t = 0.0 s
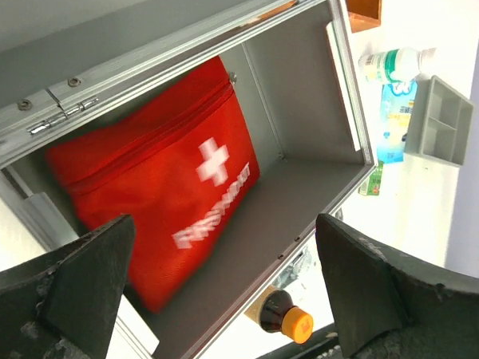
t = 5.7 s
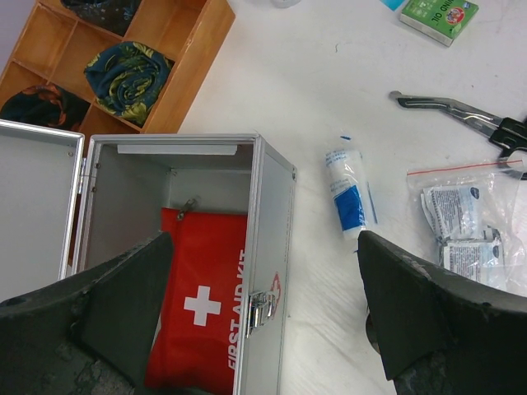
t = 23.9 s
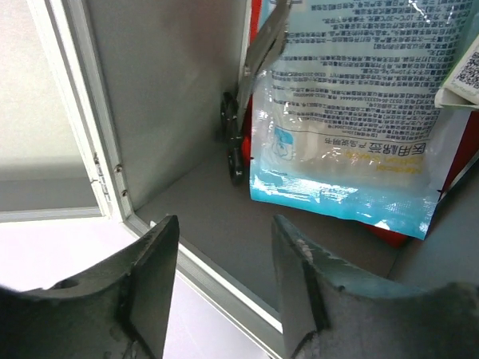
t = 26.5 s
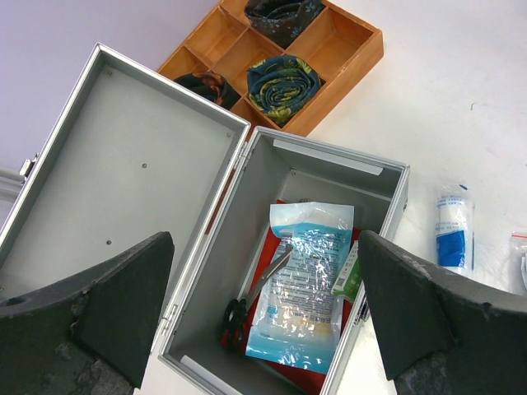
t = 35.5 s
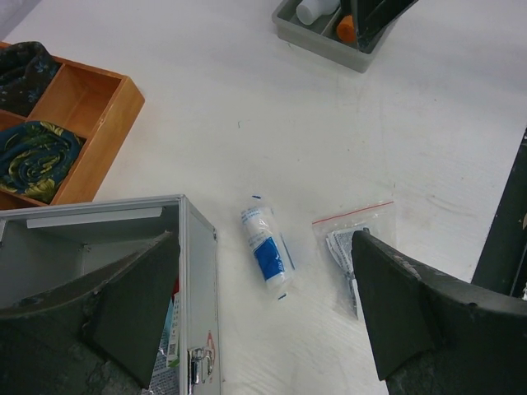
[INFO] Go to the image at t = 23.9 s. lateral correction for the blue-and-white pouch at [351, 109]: 52 mm right
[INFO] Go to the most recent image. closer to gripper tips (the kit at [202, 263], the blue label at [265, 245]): the kit
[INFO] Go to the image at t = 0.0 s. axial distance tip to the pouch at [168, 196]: 66 mm
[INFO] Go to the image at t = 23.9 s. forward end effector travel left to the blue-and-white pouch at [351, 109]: 21 mm
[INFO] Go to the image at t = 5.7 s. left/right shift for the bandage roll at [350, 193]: 76 mm right
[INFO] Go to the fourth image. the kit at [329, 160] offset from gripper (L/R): 62 mm right
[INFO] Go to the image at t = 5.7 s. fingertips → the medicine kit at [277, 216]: 126 mm
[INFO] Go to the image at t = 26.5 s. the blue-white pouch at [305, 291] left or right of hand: right
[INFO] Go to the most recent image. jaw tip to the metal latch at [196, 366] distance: 123 mm
